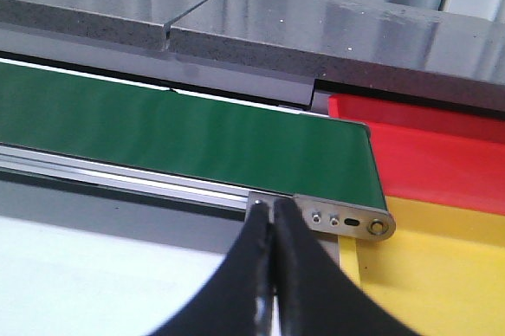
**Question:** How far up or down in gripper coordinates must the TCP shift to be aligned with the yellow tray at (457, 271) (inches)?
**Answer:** Down by 7.2 in

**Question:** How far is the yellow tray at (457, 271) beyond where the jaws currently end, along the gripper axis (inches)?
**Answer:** 7.9 in

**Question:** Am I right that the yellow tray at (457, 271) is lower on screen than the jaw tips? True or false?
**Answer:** True

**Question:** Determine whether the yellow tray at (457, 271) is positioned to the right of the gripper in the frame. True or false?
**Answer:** True

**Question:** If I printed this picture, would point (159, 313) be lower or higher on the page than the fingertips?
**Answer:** Lower

